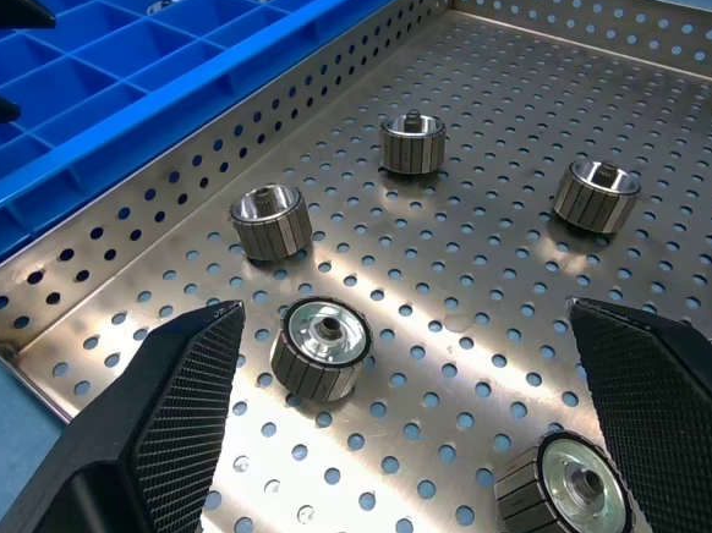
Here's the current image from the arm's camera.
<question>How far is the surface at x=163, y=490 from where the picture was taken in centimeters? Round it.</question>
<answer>6 cm</answer>
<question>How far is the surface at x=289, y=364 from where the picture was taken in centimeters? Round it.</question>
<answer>19 cm</answer>
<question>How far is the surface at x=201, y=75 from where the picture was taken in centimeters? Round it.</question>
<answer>25 cm</answer>
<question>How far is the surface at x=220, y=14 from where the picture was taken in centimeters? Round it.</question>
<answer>37 cm</answer>
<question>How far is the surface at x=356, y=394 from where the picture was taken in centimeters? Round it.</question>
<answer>21 cm</answer>
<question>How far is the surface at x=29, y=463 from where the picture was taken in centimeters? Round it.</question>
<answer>18 cm</answer>
